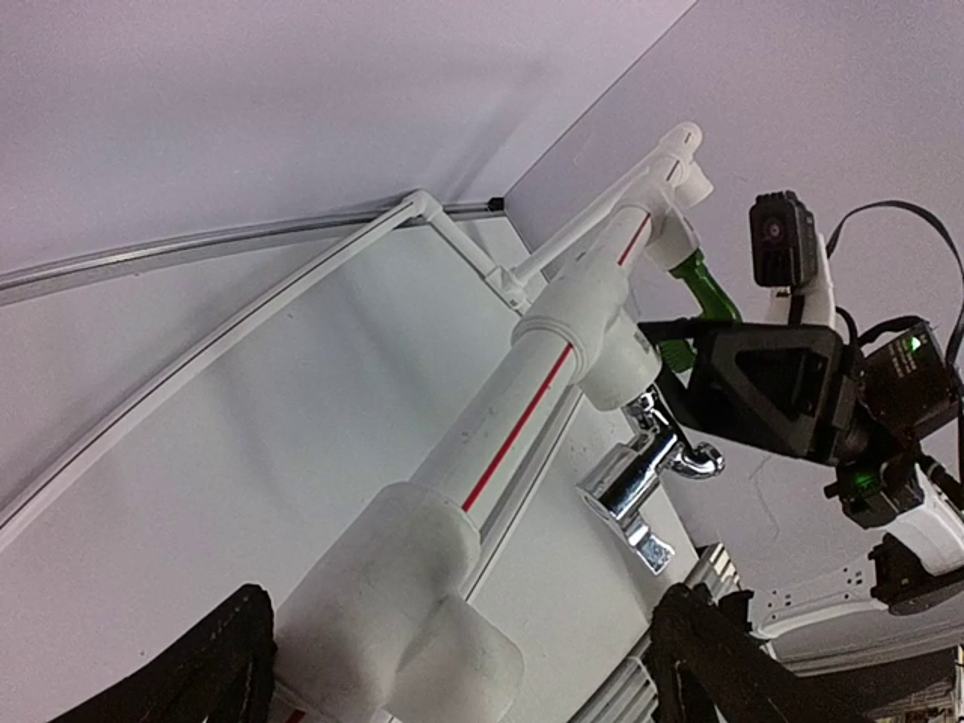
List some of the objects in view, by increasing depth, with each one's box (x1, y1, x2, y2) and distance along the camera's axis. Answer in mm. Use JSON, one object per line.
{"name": "white PVC pipe", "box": [411, 331, 577, 509], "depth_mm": 145}
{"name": "white PVC pipe", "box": [0, 197, 423, 551], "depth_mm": 394}
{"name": "white PVC pipe", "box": [410, 190, 497, 279], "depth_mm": 756}

